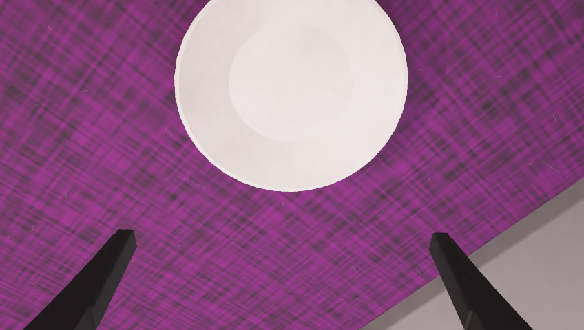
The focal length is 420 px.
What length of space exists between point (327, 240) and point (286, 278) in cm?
6.4

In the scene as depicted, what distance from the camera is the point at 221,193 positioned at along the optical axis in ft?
1.22

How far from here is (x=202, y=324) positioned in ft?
1.50

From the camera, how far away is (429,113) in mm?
343

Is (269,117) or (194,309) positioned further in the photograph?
(194,309)

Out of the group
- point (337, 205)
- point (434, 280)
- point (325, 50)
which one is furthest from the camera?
point (434, 280)

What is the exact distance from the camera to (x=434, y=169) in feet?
1.22

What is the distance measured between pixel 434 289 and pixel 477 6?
0.57 meters

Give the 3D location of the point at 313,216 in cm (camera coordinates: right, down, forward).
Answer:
(2.0, 4.9, 39.1)

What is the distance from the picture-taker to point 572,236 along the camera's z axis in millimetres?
618

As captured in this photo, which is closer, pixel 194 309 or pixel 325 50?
pixel 325 50

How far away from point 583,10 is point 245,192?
0.30 m

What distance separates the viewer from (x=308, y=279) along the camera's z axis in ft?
1.41

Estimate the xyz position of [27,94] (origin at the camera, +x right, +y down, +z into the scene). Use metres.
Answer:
(-0.203, -0.054, 0.318)

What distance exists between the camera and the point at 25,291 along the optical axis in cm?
42.0

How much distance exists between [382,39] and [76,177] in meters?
0.28

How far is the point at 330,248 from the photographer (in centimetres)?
41.1
